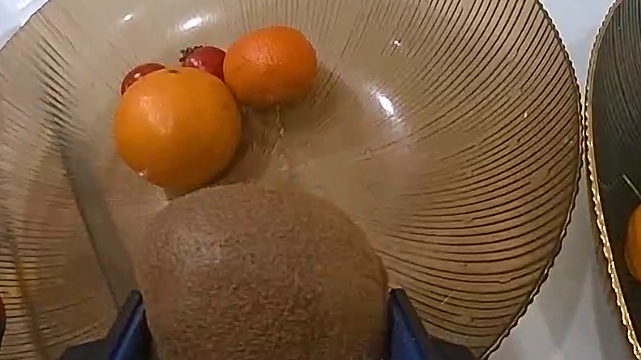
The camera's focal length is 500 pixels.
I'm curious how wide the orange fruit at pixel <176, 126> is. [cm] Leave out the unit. 5.8
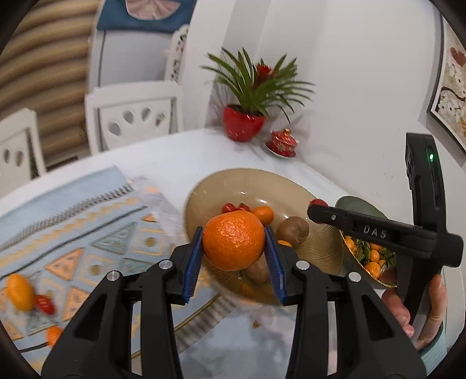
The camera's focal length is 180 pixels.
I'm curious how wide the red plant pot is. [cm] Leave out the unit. 13.2
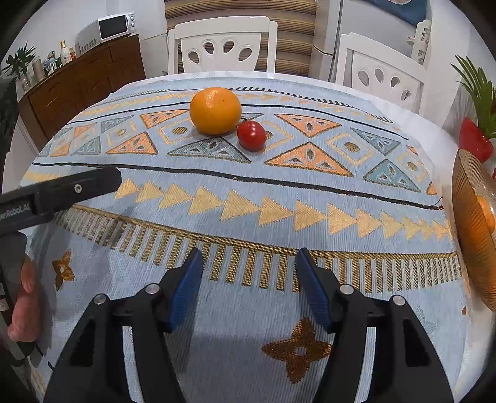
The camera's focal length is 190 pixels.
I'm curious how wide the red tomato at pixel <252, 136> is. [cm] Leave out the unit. 2.7
